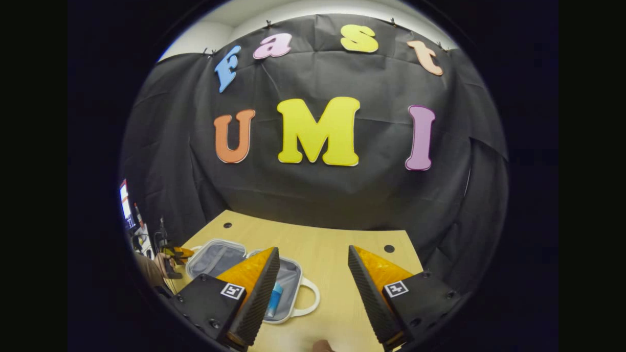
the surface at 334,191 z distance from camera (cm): 72.9
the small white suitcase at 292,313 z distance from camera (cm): 32.3
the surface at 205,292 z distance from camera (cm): 5.4
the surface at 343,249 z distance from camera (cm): 65.9
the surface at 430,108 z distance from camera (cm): 55.3
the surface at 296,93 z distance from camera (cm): 66.4
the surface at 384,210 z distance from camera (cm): 73.4
